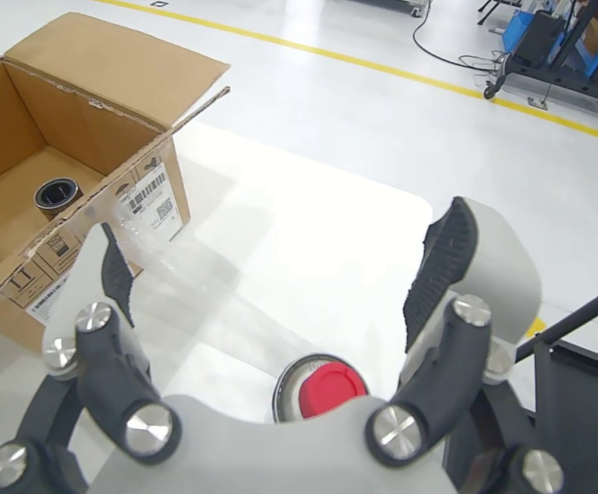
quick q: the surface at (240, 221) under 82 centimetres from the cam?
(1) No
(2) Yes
2
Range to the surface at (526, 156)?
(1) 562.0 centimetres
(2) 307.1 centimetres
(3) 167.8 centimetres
3
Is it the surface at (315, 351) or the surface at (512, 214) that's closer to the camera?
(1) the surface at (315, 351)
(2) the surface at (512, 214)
1
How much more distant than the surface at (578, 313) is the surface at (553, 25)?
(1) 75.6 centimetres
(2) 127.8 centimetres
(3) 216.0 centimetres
2
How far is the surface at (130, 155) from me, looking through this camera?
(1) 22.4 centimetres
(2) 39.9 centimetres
2
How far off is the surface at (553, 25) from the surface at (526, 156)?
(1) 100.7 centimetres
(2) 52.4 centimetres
1
